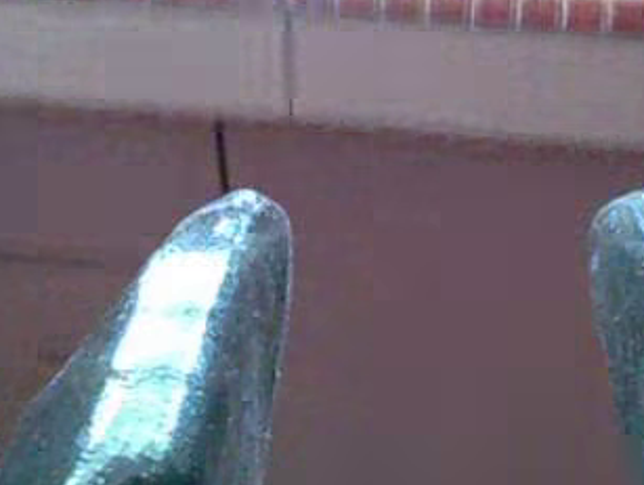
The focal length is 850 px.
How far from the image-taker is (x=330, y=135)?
1.480 ft

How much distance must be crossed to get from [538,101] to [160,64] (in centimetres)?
16.3

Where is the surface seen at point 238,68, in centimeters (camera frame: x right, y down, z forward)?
(-3.6, -7.5, 36.2)

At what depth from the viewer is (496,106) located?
0.360 meters

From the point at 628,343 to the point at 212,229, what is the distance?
0.046 meters

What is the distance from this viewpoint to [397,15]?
0.336m

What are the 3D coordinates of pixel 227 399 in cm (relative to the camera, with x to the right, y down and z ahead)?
(-0.7, 1.2, 6.8)

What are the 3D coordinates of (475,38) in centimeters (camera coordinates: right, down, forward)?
(6.2, -8.3, 33.8)

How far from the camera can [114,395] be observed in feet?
0.210

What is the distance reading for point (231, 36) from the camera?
35.1cm

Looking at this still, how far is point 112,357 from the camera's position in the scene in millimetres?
67

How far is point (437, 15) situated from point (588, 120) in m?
0.083

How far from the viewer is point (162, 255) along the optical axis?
3.05 inches

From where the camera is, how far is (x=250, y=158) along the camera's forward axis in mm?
470

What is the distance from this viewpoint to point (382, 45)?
345 mm
